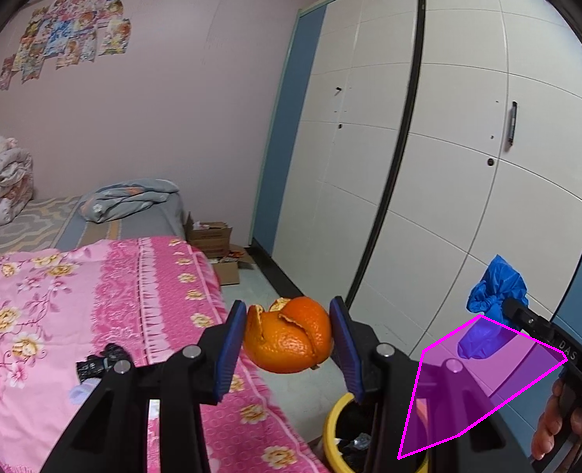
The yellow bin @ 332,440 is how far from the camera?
312 millimeters
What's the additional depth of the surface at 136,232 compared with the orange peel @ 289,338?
783 millimeters
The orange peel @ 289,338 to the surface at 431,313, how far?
805 millimeters
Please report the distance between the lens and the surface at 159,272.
606 millimeters
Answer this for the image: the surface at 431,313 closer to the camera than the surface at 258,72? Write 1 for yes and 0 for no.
1
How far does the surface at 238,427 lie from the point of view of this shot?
283 millimeters
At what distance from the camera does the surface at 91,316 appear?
381 millimeters
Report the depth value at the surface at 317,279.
1268 millimeters
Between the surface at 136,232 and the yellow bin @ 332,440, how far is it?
1021 millimeters
